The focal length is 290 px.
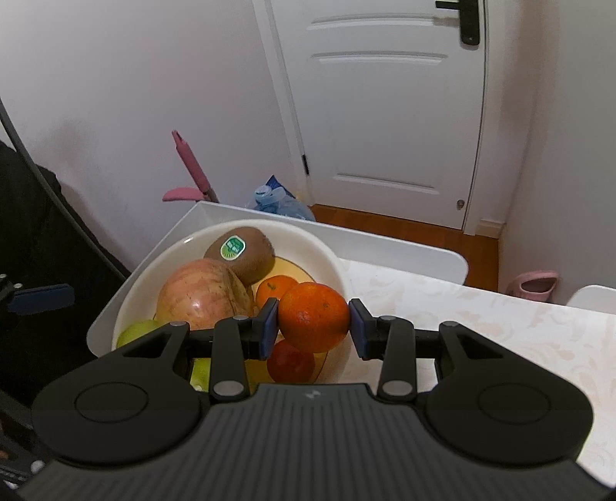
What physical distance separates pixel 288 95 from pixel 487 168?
0.866 m

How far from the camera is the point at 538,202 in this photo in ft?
2.194

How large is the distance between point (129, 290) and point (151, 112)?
0.642 meters

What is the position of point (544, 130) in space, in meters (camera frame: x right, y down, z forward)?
(0.711, -0.330, 0.610)

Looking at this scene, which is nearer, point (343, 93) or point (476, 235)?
point (343, 93)

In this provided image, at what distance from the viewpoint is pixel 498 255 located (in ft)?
3.588

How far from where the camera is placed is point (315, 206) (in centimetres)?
153.7

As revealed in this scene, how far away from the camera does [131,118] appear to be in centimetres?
59.8

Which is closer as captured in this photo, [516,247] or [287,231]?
[287,231]

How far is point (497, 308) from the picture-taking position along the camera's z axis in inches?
7.59

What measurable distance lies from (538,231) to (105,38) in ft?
4.218

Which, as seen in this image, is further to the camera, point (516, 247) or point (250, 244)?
point (516, 247)

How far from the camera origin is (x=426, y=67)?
2.621 feet

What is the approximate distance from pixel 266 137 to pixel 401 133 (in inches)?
21.73

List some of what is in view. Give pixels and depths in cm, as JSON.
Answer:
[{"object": "bowl", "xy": [331, 266], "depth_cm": 21.7}, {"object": "orange", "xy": [314, 316], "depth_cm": 11.8}]

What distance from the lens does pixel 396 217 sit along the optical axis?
1374 mm

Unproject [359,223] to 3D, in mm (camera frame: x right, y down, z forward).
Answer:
(237, -78, 1402)

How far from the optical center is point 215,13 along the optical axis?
2.306 feet
